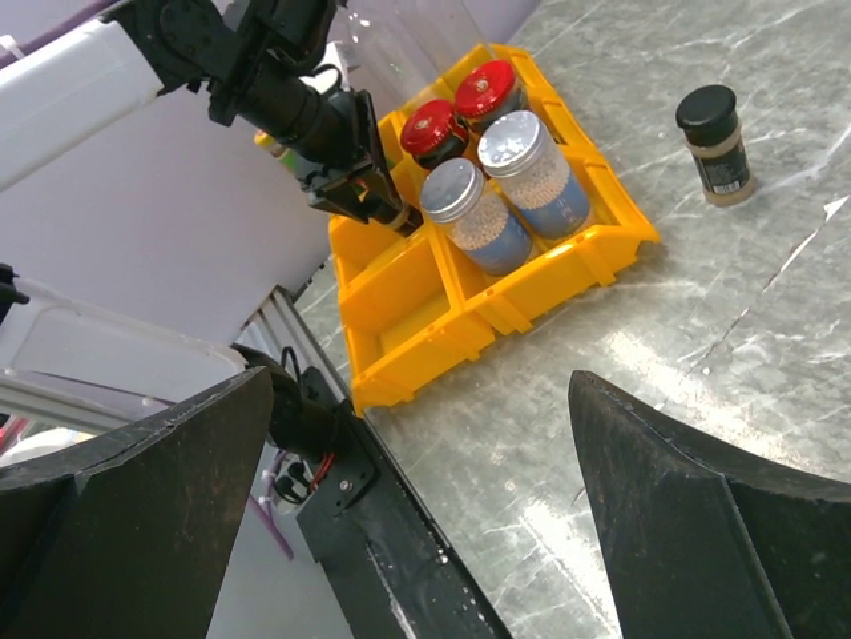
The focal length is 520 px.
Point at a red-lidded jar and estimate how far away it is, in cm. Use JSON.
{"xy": [492, 92], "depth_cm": 48.8}
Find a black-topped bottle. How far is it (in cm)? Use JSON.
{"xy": [708, 119], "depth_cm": 37.9}
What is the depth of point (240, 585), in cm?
59.1
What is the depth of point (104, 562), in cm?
7.7
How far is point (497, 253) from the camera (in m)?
0.481
